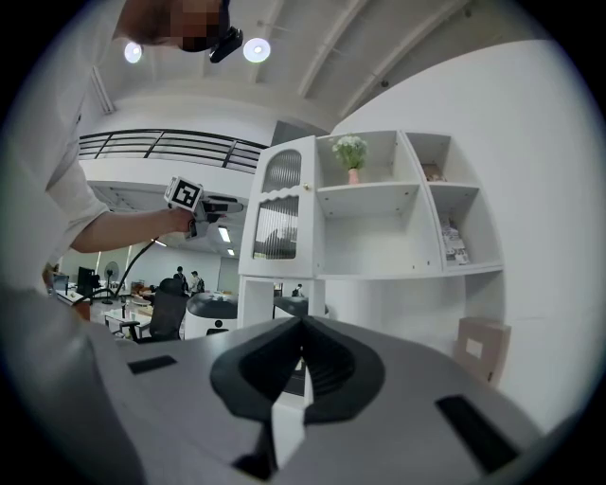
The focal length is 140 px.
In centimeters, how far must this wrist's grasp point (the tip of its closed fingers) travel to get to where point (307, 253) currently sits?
34.8

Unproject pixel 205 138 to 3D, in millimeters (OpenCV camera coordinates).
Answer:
(-1811, -1948, 1975)

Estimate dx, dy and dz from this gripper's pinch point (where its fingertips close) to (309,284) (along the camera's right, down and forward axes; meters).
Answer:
(0.024, 0.077, 0.336)

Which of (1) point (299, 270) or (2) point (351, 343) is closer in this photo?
(2) point (351, 343)

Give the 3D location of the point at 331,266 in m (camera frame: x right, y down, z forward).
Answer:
(0.135, 0.110, 0.674)

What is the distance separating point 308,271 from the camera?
17.17 inches

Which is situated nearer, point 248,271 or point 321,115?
point 248,271

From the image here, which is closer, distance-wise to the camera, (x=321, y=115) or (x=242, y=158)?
(x=242, y=158)

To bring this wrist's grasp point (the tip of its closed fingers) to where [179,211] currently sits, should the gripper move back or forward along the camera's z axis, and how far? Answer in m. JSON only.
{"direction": "forward", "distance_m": 0.181}

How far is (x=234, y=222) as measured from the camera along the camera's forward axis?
3.125 m

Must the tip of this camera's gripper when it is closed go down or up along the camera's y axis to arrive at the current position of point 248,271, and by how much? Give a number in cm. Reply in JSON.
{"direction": "down", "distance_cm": 4.9}

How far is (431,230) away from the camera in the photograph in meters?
0.368

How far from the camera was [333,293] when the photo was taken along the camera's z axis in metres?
1.465

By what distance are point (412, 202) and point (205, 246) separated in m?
5.853

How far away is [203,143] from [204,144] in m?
0.028

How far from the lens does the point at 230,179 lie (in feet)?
6.124

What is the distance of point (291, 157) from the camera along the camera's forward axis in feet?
1.955

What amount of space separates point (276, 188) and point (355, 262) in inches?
19.15

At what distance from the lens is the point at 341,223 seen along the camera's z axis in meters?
0.705

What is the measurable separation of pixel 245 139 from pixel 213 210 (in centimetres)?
306.5

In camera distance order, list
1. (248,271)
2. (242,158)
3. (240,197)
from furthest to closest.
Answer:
(242,158), (240,197), (248,271)

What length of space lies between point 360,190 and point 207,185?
208.9 cm

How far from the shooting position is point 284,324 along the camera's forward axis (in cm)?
9.7

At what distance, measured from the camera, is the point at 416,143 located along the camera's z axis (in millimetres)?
502

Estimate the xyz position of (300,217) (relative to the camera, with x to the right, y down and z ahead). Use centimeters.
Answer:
(-1.1, -9.3, 49.5)

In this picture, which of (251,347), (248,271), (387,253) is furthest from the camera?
(387,253)

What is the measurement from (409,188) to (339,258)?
16.55 inches
